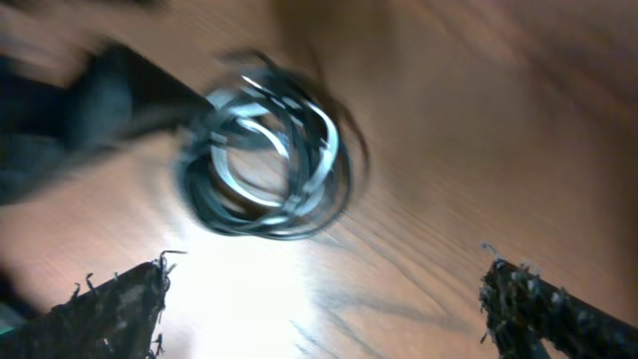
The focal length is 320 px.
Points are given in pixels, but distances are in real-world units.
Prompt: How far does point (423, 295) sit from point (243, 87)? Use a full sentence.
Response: The actual distance between point (243, 87) and point (423, 295) is close to 21.8 cm.

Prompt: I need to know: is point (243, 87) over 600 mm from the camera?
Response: no

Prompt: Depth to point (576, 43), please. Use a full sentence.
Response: The range from the camera to point (576, 43) is 23.2 cm.

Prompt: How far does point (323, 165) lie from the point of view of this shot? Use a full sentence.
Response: The depth of point (323, 165) is 25.5 cm.

